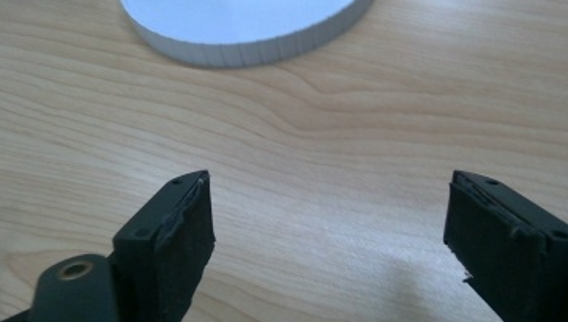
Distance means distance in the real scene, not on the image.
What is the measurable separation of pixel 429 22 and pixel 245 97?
11.3 centimetres

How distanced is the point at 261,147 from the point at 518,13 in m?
0.164

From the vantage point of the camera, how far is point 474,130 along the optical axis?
15.4cm

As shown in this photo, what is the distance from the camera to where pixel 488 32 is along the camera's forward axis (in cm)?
18.4

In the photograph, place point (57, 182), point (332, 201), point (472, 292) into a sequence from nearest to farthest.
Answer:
point (472, 292)
point (332, 201)
point (57, 182)

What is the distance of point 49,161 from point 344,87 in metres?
0.152

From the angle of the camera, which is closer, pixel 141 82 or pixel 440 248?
pixel 440 248

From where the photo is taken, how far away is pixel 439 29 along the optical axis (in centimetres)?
19.0

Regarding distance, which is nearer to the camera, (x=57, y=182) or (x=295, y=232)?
(x=295, y=232)

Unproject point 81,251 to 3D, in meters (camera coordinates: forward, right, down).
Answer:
(0.147, -0.085, 0.038)

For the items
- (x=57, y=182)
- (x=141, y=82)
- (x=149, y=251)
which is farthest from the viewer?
(x=141, y=82)

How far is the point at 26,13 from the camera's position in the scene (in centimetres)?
24.5

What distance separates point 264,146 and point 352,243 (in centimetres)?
6.1

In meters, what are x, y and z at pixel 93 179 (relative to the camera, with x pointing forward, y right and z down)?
(0.165, -0.090, 0.009)

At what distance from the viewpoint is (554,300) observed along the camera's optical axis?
62mm

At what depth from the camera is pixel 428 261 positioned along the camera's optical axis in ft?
0.417

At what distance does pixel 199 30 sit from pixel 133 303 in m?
0.159

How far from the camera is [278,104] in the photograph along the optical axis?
0.575 ft

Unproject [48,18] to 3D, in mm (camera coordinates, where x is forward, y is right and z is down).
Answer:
(239, -158, -96)

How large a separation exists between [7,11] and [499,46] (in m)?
0.316

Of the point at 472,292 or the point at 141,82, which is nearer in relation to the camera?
the point at 472,292

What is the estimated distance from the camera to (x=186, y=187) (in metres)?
0.086

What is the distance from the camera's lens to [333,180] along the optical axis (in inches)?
5.89
